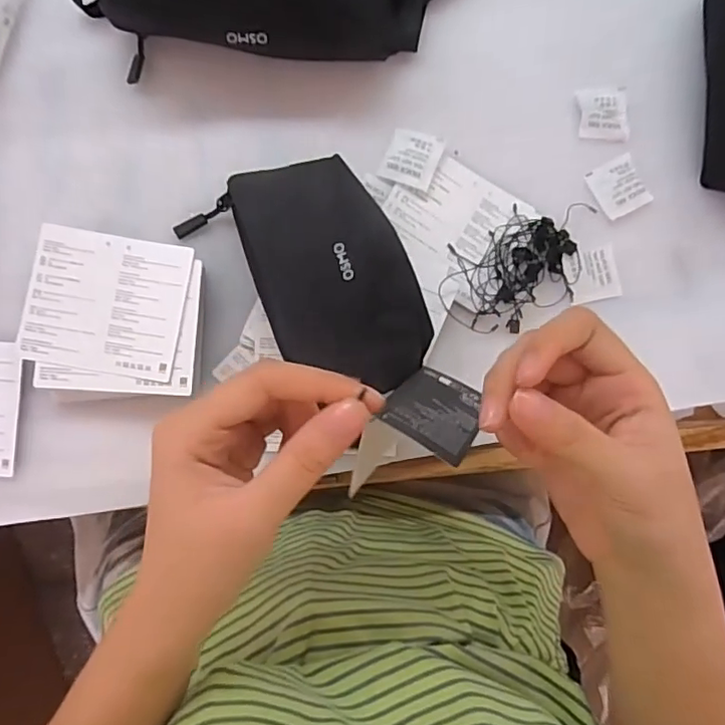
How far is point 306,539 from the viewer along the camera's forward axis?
389 millimetres

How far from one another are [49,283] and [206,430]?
0.228 meters

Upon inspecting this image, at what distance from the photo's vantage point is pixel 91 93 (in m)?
0.410

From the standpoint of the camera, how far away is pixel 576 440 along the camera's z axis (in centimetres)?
21.9

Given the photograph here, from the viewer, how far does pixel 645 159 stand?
44.0 centimetres

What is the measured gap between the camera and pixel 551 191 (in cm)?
43.3

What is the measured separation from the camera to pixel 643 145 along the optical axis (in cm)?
43.9

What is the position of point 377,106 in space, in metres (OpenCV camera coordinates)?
(0.011, -0.194, 0.434)

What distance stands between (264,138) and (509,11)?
21.4cm

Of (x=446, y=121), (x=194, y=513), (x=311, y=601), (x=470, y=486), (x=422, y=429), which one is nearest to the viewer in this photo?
(x=194, y=513)

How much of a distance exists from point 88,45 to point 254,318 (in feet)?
0.751

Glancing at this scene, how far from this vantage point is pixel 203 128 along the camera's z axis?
0.421 m

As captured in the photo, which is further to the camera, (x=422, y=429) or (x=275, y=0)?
(x=275, y=0)

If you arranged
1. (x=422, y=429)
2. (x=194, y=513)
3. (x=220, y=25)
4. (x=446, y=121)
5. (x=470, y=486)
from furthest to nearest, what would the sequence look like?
(x=470, y=486)
(x=446, y=121)
(x=220, y=25)
(x=422, y=429)
(x=194, y=513)

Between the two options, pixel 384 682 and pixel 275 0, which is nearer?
pixel 384 682

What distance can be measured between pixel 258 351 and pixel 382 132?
0.191m

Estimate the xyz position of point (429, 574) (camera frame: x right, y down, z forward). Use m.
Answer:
(0.043, 0.136, 0.368)

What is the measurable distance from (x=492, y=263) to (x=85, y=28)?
1.102 feet

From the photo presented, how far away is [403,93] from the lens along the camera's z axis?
17.08 inches

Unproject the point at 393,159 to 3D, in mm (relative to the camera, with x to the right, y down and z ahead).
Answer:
(22, -148, 419)

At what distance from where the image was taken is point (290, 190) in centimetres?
37.9

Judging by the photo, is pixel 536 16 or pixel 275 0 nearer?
pixel 275 0
